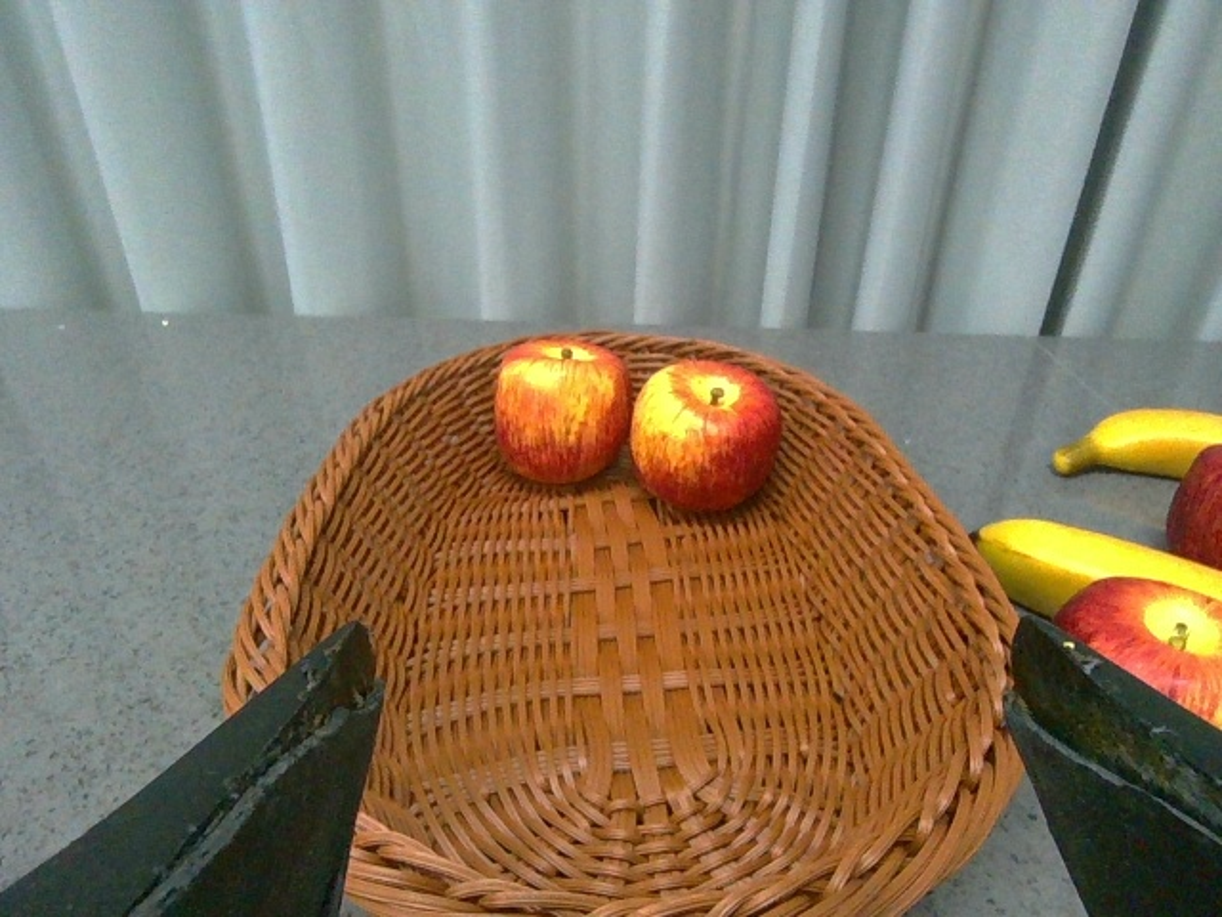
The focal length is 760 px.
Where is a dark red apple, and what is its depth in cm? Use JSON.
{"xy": [1156, 629], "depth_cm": 24.0}
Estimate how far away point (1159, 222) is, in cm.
61.6
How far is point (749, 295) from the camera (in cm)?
66.5
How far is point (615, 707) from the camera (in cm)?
26.9
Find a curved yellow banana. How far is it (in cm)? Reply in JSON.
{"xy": [1148, 440], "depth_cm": 43.1}
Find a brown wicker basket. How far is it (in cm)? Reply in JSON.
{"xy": [659, 711], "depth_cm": 26.9}
